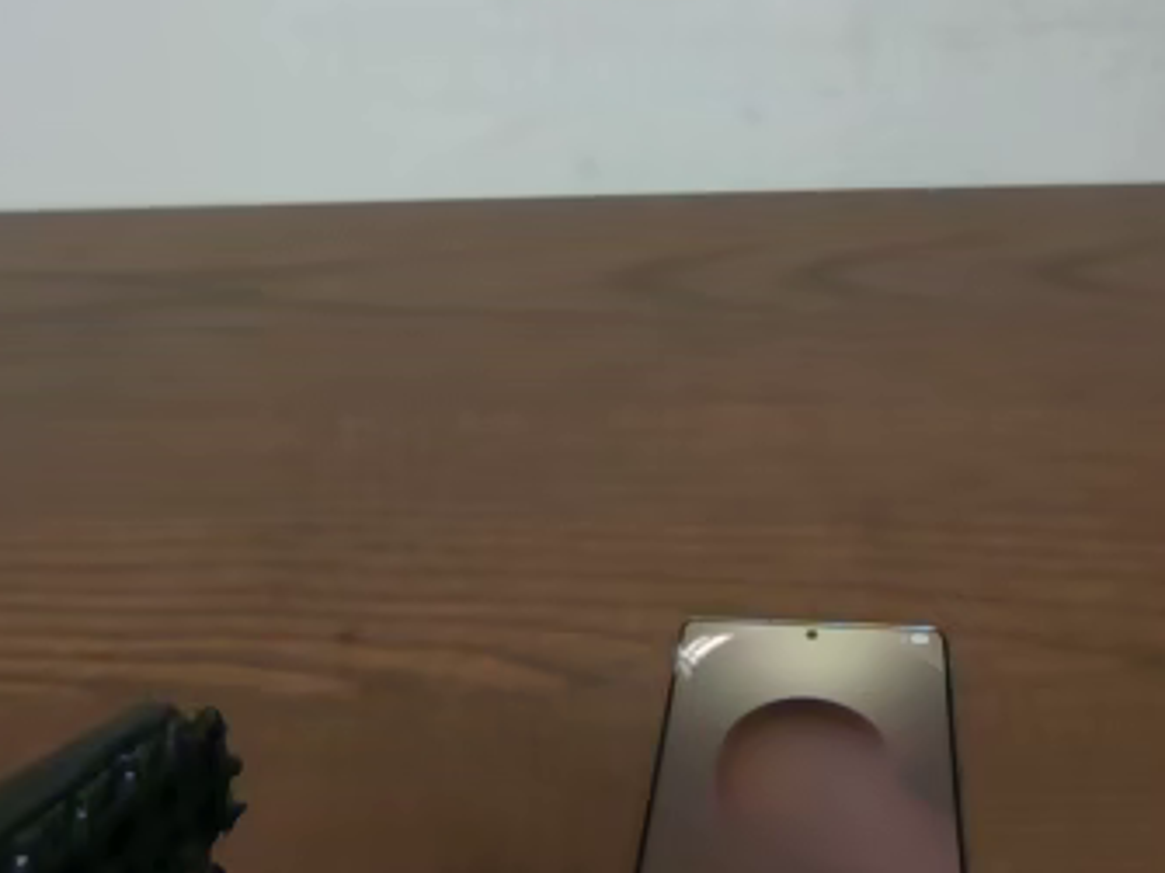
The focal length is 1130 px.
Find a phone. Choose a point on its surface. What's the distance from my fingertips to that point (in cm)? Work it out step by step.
Where the fingertips would meet: at (704, 770), depth: about 9.5 cm
Phone: at (801, 857), depth: about 26.9 cm
Forward = object depth - fingertip depth = 26.9 - 9.5 = 17.4 cm
Right of the fingertips: about 2.1 cm
Down from the fingertips: about 8.2 cm
Straight-line distance = sqrt(forward^2 + right^2 + down^2) = sqrt(17.4^2 + 2.1^2 + 8.2^2) = 19.3 cm
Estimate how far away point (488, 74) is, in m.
0.586
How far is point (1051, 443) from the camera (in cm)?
40.5
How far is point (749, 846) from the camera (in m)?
0.272
